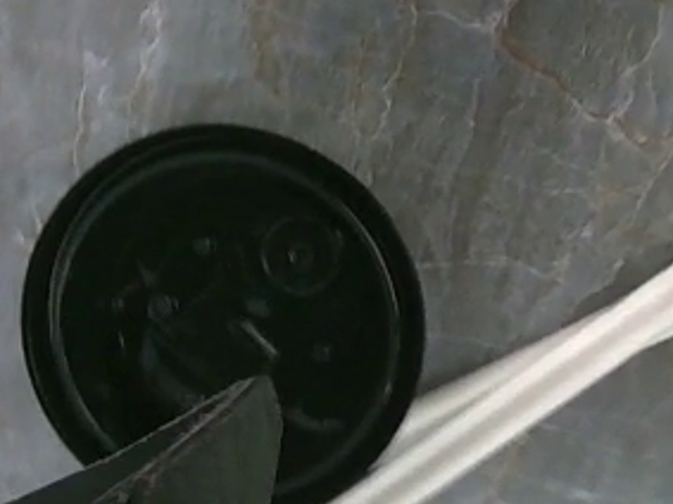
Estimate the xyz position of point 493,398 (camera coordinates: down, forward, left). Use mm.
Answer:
(34, 217, -37)

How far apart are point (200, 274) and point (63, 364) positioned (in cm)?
3.6

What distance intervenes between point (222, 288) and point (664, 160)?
0.108 m

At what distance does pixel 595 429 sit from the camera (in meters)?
0.216

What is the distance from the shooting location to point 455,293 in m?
0.222

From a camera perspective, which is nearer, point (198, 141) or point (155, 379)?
point (198, 141)

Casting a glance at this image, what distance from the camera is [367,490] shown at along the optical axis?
22.7 centimetres

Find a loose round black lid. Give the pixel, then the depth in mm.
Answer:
[222,307], 231 mm

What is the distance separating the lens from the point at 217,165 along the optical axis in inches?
8.51

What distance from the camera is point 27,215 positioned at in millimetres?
249

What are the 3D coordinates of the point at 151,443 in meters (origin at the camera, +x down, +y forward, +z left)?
(0.024, 0.120, 0.022)

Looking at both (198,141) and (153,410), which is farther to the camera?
(153,410)

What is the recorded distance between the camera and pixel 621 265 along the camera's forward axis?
0.692 ft

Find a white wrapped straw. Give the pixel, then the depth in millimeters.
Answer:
(529, 383), 213 millimeters

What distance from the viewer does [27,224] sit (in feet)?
0.819

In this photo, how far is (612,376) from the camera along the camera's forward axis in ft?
0.701

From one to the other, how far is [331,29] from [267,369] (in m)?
0.082

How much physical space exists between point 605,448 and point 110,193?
0.128 meters
